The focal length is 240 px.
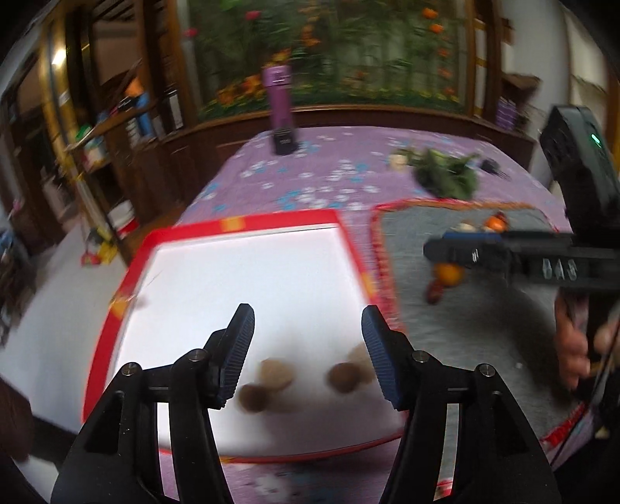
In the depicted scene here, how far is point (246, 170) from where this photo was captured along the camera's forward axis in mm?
498

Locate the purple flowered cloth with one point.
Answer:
[329,155]

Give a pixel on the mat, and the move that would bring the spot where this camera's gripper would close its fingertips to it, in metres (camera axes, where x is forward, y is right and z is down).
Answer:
(465, 341), offset (0.042, 0.147, 0.046)

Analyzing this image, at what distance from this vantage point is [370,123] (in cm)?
123.3

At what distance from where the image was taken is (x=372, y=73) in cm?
109.7

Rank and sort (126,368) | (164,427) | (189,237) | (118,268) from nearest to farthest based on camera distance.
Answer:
(126,368)
(164,427)
(189,237)
(118,268)

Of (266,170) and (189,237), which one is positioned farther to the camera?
(266,170)

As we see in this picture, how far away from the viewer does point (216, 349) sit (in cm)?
8.1

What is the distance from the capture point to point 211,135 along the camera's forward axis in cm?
127.3

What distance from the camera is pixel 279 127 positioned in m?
0.535

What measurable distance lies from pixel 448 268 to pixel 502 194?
0.350 meters

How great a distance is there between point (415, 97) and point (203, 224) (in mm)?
1525

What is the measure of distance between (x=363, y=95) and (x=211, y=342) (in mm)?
1526

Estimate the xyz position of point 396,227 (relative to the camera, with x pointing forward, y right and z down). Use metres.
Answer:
(0.295, 0.118, -0.035)

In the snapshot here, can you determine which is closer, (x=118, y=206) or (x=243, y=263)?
(x=243, y=263)

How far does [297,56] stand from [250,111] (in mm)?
446

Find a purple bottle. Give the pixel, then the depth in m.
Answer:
(280,99), 0.523 m

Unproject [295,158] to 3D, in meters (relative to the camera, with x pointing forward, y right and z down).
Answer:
(0.525, -0.025, -0.222)

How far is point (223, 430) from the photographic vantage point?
0.135 metres

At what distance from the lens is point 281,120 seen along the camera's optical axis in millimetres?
564
